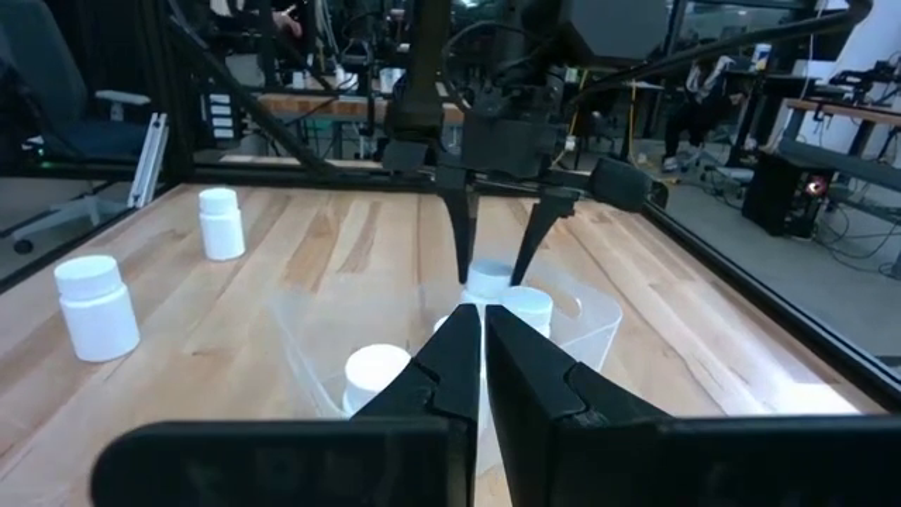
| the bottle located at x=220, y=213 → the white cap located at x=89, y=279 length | 0.175 metres |
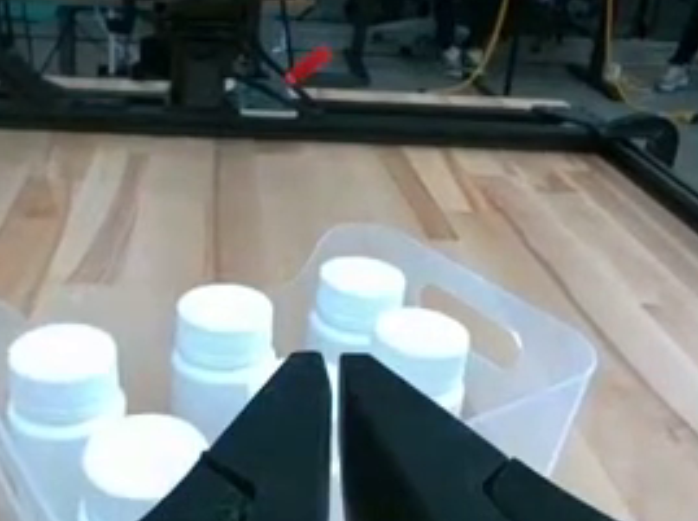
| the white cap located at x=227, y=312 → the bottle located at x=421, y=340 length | 0.073 metres |
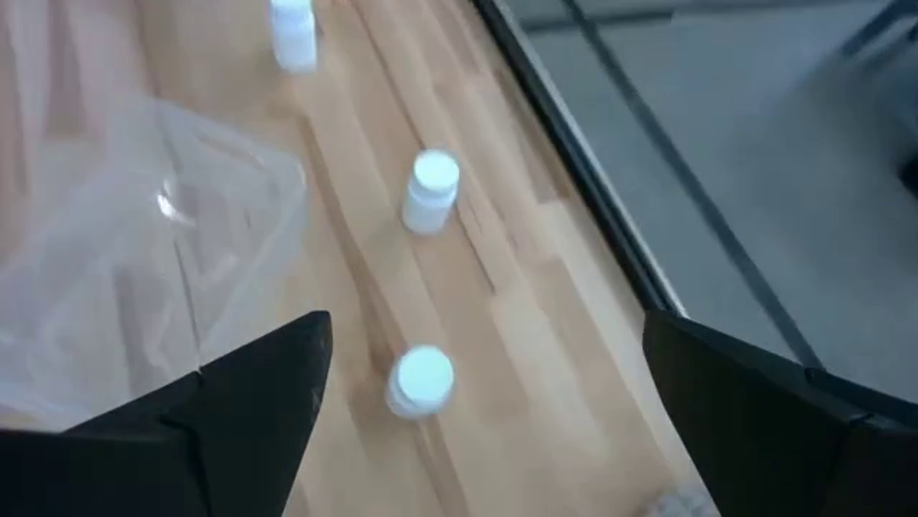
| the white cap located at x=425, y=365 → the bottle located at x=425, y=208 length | 0.134 metres |
